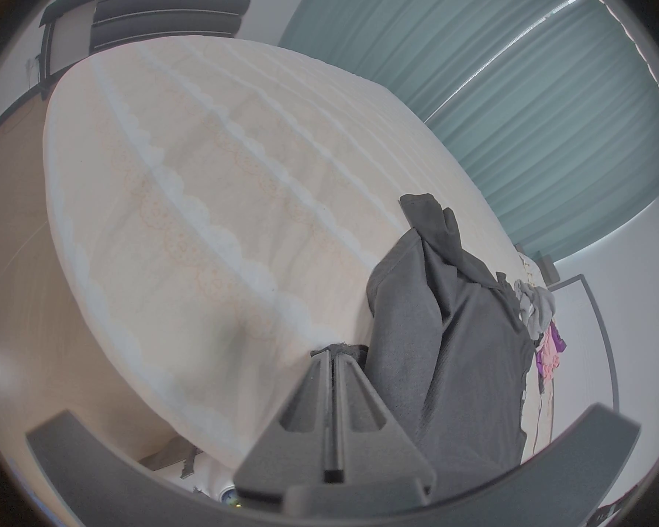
point <220, 114> camera distance: 13.7 cm
point <480, 350> vs point <325, 247> nearer: Point <325, 247>
sensor-to-point <225, 258> distance: 10.2 cm
point <479, 126> camera depth: 97.6 cm
point <322, 140> range from camera: 20.3 cm
camera range to point <499, 167>: 106.0 cm
